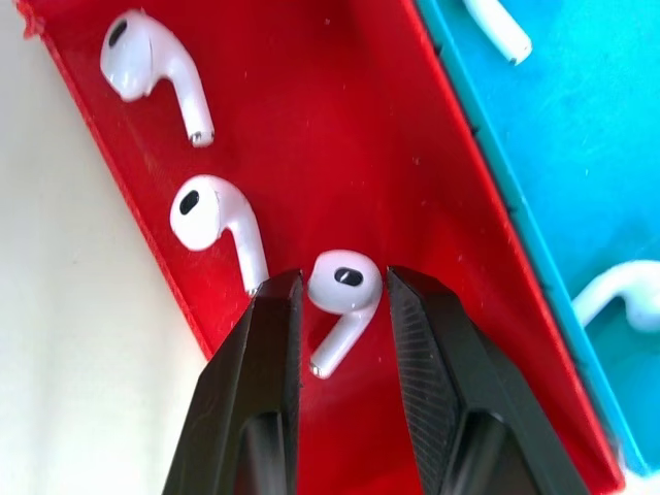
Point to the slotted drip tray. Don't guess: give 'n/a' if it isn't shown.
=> n/a
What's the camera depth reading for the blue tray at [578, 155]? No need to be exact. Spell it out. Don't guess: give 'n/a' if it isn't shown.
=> Eleven centimetres
